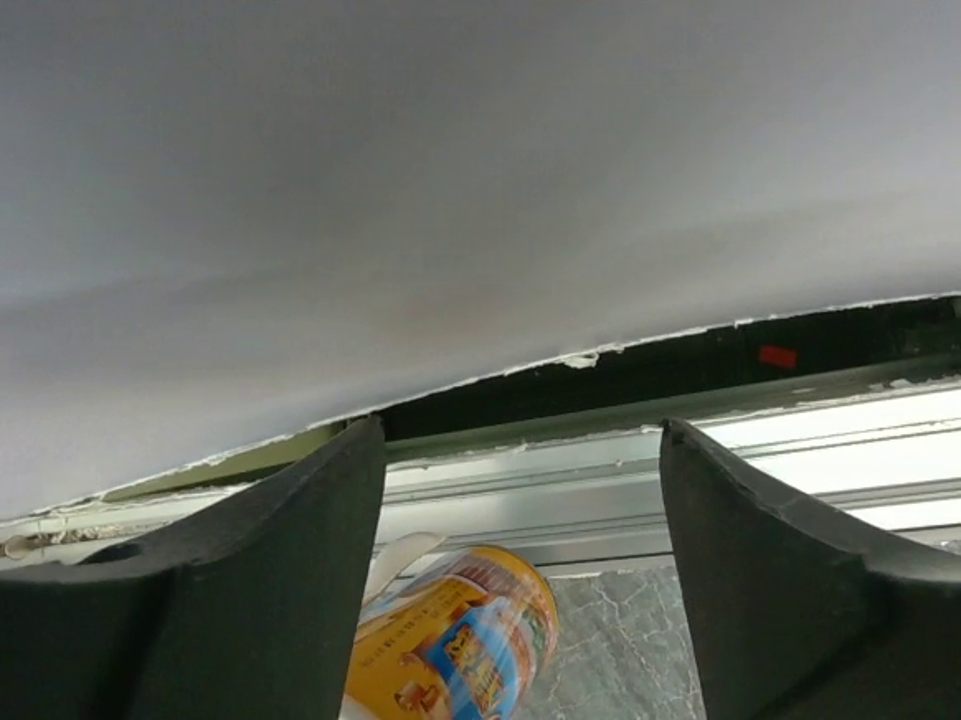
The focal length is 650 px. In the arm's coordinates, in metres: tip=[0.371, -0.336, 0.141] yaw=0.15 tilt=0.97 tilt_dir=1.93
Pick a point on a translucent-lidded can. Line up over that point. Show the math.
Translucent-lidded can: pixel (449, 649)
Where the gripper would land: (630, 414)
Offset right in the picture ~ -0.034 m
Offset up in the picture ~ -0.068 m
Picture right, in the arm's axes = (cos(yaw), sin(yaw)) = (cos(0.15), sin(0.15)) = (0.989, 0.149)
Picture up, in the arm's axes = (-sin(yaw), cos(yaw)) = (-0.149, 0.989)
Move = offset right * picture right + offset up * picture up = -0.034 * (0.989, 0.149) + (-0.068) * (-0.149, 0.989) = (-0.023, -0.072) m
Goal = tip + move = (0.371, -0.336) + (-0.023, -0.072) = (0.348, -0.408) m
Distance to move = sqrt((-0.023)**2 + (-0.072)**2) = 0.076 m
Lined up to begin with (within 0.02 m)? 0.076 >= 0.02, so no
